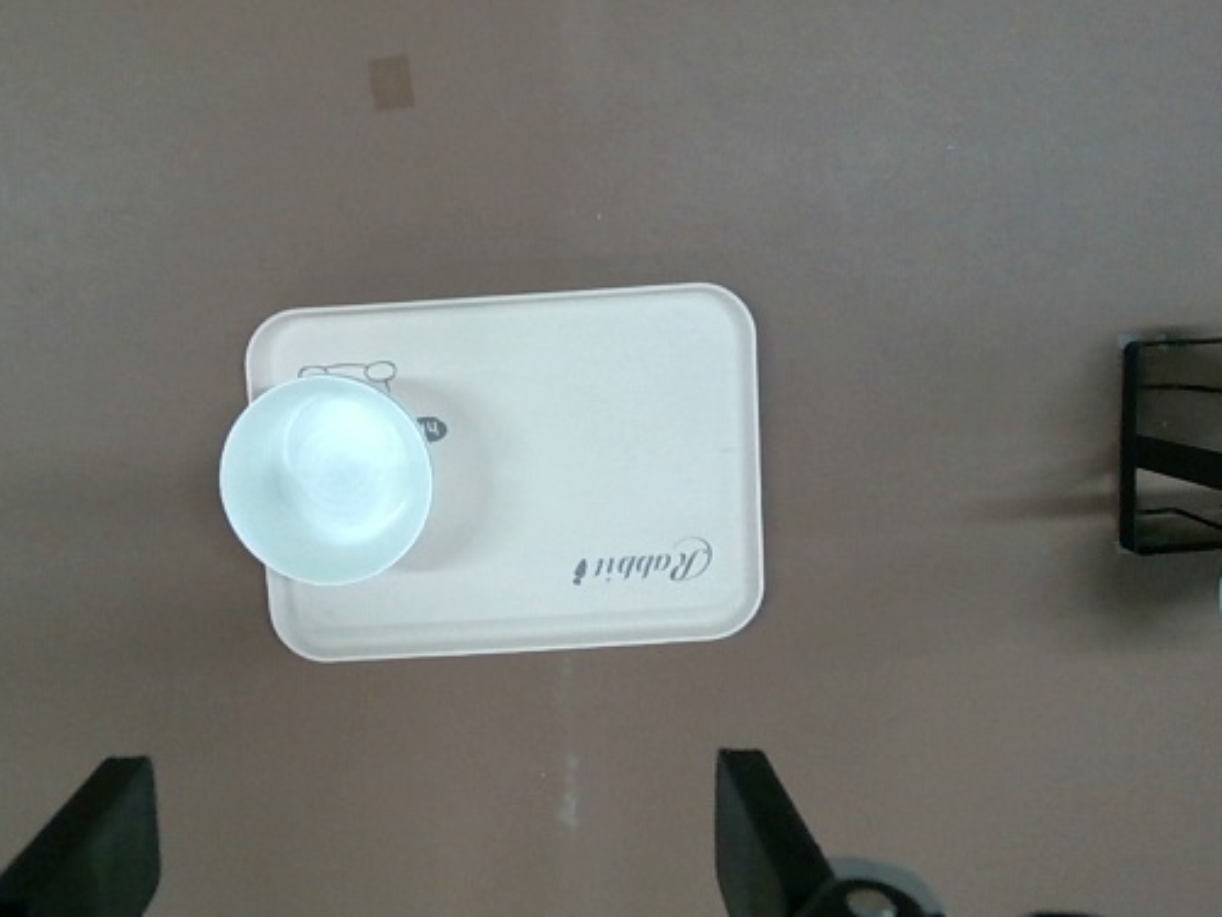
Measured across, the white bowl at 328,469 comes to 118 millimetres.
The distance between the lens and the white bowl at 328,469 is 568 millimetres.
